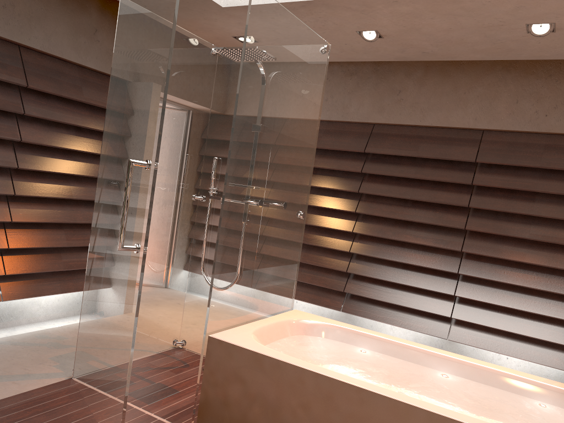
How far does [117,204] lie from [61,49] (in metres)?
1.88

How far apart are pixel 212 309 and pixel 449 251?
8.40 ft

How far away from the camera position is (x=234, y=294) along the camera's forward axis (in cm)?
255

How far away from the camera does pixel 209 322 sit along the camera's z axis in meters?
2.39

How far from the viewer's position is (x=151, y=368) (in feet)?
10.3

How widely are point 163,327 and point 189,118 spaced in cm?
147

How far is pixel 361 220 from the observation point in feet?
15.1

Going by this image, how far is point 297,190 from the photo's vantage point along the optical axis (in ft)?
9.76

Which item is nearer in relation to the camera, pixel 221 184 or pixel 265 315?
pixel 265 315

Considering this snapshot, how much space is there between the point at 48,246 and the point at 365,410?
277cm

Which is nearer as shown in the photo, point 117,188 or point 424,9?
point 117,188

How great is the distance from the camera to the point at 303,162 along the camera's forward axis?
3.00 meters

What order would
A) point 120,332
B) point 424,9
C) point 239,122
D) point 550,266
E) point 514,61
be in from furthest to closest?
point 514,61 > point 550,266 > point 424,9 > point 239,122 > point 120,332

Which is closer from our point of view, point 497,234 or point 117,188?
point 117,188

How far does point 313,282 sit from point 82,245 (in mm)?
2124

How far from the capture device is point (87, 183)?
4.00m

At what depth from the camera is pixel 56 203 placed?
12.4ft

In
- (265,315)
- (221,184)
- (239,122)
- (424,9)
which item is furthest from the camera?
(221,184)

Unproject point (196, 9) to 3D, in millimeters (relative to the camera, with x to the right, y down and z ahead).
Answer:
(-636, -1513, 3652)

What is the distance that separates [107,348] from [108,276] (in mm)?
352

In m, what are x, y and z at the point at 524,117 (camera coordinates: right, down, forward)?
(1.97, -0.76, 3.96)

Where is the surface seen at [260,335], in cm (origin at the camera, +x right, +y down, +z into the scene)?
(-12, 66, 260)

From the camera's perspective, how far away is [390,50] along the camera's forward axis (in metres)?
3.99
